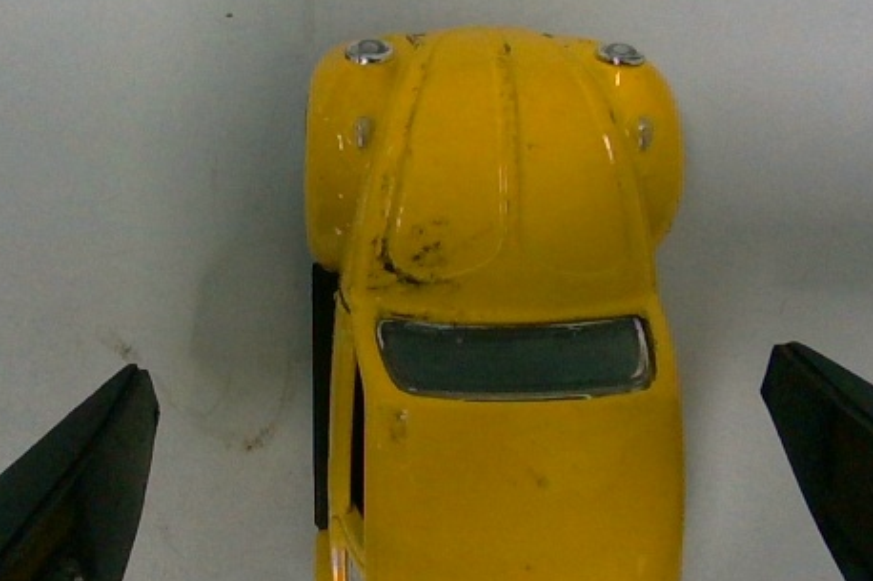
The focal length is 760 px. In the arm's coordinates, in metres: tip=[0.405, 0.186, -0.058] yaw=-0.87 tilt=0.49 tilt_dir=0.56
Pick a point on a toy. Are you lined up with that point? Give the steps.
Toy: at (502, 309)
Spot straight below the gripper: (426, 371)
Offset right in the picture ≈ 0.005 m
Offset up in the picture ≈ 0.011 m
Picture right, in the arm's axes = (cos(yaw), sin(yaw)) = (cos(-0.87), sin(-0.87)) = (0.645, -0.764)
Picture up, in the arm's axes = (-sin(yaw), cos(yaw)) = (0.764, 0.645)
Move = offset right * picture right + offset up * picture up = 0.005 * (0.645, -0.764) + 0.011 * (0.764, 0.645) = (0.012, 0.003) m
Goal = tip + move = (0.405, 0.186) + (0.012, 0.003) = (0.417, 0.189) m
Distance to move = sqrt(0.012^2 + 0.003^2) = 0.012 m
Lined up (within 0.02 m)? 0.012 < 0.02, so yes
